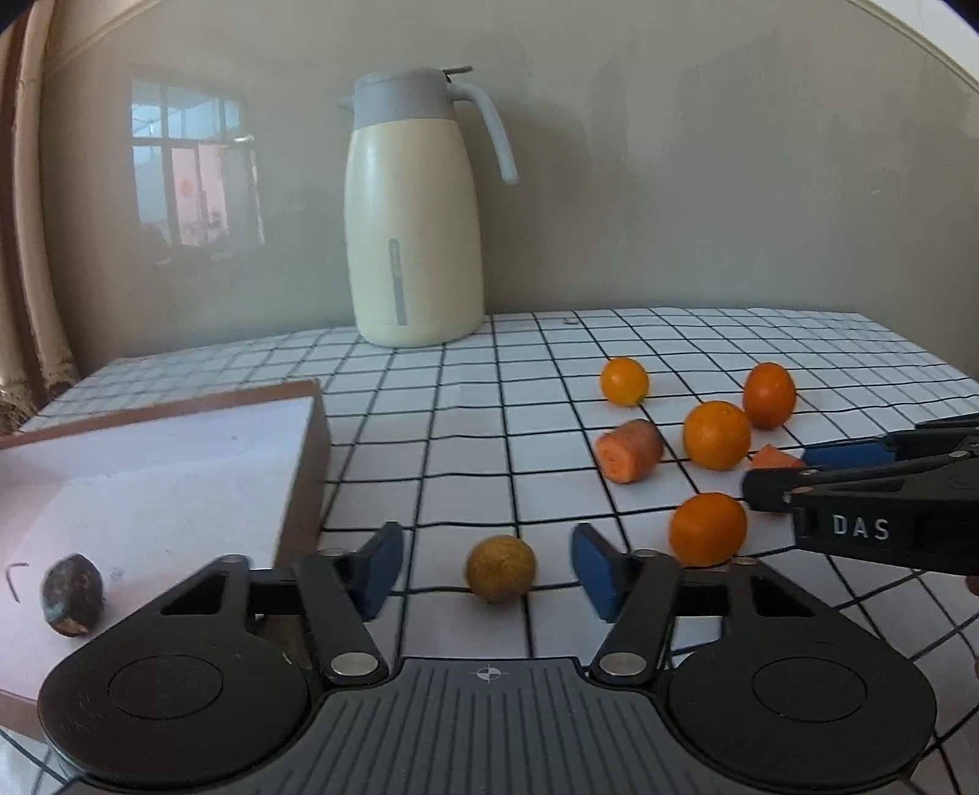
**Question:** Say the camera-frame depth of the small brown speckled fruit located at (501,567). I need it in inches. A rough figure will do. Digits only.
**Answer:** 6

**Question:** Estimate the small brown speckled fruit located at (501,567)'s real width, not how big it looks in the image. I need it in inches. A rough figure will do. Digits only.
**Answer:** 1

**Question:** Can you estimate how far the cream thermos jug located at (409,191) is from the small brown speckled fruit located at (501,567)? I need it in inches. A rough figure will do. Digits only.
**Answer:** 13

